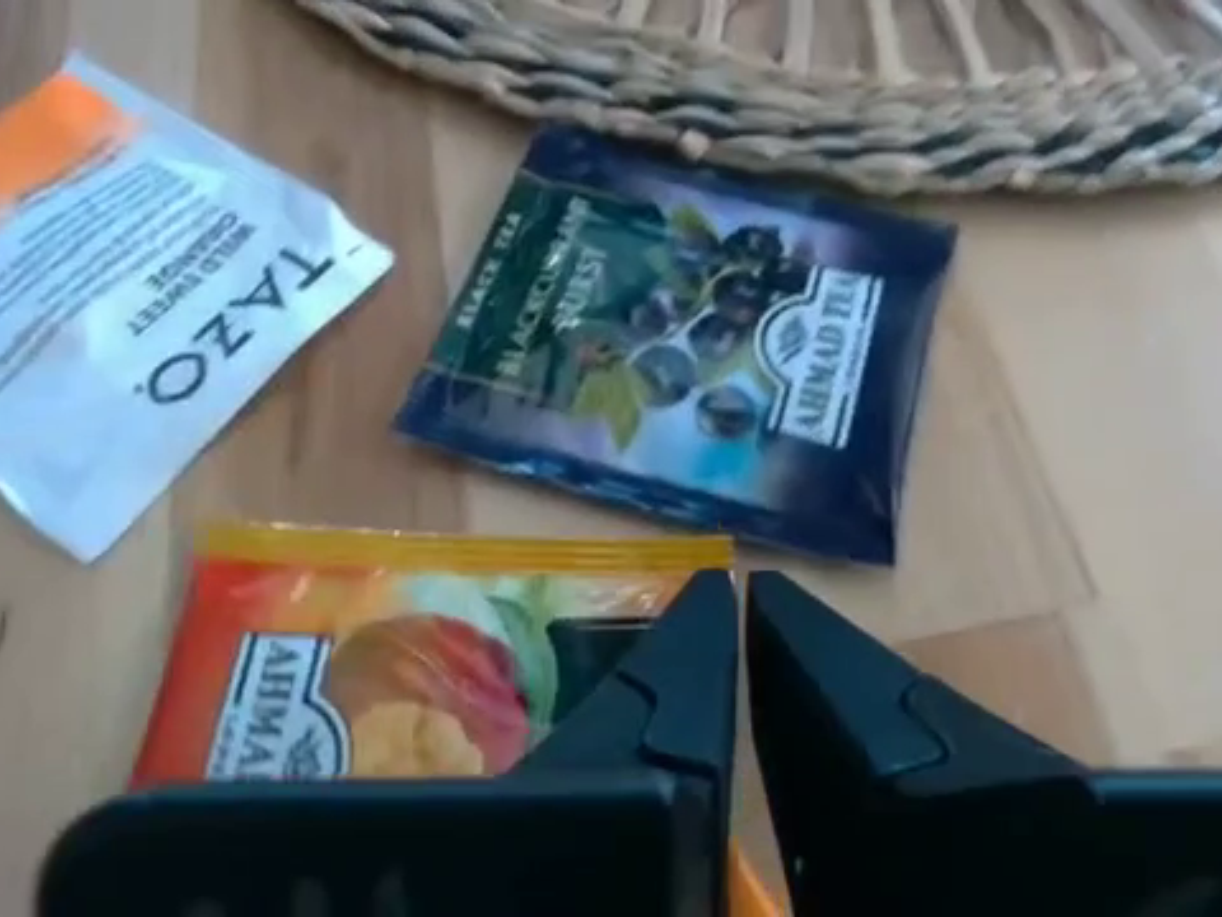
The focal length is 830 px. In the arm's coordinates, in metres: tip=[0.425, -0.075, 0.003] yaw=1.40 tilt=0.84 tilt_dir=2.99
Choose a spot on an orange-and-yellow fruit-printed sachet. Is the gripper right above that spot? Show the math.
Orange-and-yellow fruit-printed sachet: at (390, 686)
Spot straight below the gripper: (747, 621)
Offset right in the picture ≈ -0.047 m
Offset up in the picture ≈ -0.009 m
Picture right, in the arm's axes = (cos(yaw), sin(yaw)) = (cos(1.40), sin(1.40)) = (0.170, 0.985)
Picture up, in the arm's axes = (-sin(yaw), cos(yaw)) = (-0.985, 0.170)
Move = offset right * picture right + offset up * picture up = -0.047 * (0.170, 0.985) + (-0.009) * (-0.985, 0.170) = (0.001, -0.048) m
Target = tip + move = (0.425, -0.075) + (0.001, -0.048) = (0.426, -0.123) m
Length of the move = sqrt(0.001^2 + (-0.048)^2) = 0.048 m
Lined up (within 0.02 m)? 0.048 >= 0.02, so no
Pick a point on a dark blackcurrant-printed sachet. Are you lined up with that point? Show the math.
Dark blackcurrant-printed sachet: at (683, 337)
Spot straight below the gripper: (747, 621)
Offset right in the picture ≈ -0.009 m
Offset up in the picture ≈ 0.044 m
Picture right, in the arm's axes = (cos(yaw), sin(yaw)) = (cos(1.40), sin(1.40)) = (0.170, 0.985)
Picture up, in the arm's axes = (-sin(yaw), cos(yaw)) = (-0.985, 0.170)
Move = offset right * picture right + offset up * picture up = -0.009 * (0.170, 0.985) + 0.044 * (-0.985, 0.170) = (-0.045, -0.001) m
Target = tip + move = (0.425, -0.075) + (-0.045, -0.001) = (0.380, -0.076) m
Length of the move = sqrt((-0.045)^2 + (-0.001)^2) = 0.045 m
Lined up (within 0.02 m)? 0.045 >= 0.02, so no
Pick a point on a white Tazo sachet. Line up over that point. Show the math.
White Tazo sachet: at (110, 294)
Spot straight below the gripper: (747, 621)
Offset right in the picture ≈ -0.101 m
Offset up in the picture ≈ 0.052 m
Picture right, in the arm's axes = (cos(yaw), sin(yaw)) = (cos(1.40), sin(1.40)) = (0.170, 0.985)
Picture up, in the arm's axes = (-sin(yaw), cos(yaw)) = (-0.985, 0.170)
Move = offset right * picture right + offset up * picture up = -0.101 * (0.170, 0.985) + 0.052 * (-0.985, 0.170) = (-0.068, -0.091) m
Target = tip + move = (0.425, -0.075) + (-0.068, -0.091) = (0.357, -0.166) m
Length of the move = sqrt((-0.068)^2 + (-0.091)^2) = 0.114 m
Lined up to begin with (within 0.02 m)? 0.114 >= 0.02, so no
